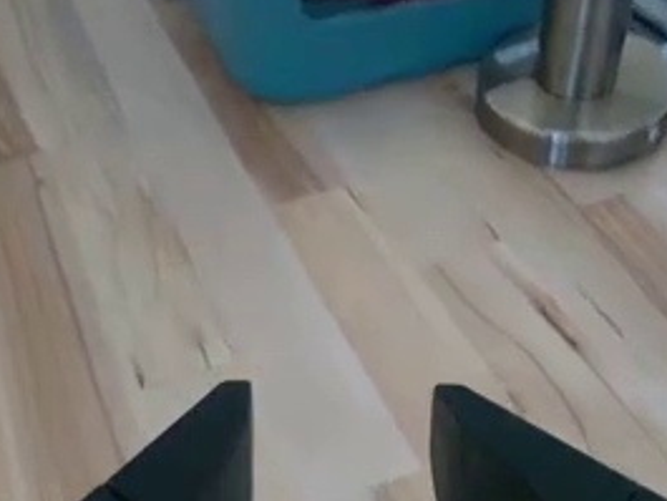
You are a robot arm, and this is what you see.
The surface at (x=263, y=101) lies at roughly 17.3 inches from the camera.
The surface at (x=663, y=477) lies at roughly 11.3 inches from the camera.
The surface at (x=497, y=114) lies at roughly 16.2 inches from the camera.
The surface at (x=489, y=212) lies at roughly 15.0 inches from the camera.
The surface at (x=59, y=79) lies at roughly 17.9 inches from the camera.
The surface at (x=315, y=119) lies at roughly 16.9 inches from the camera.
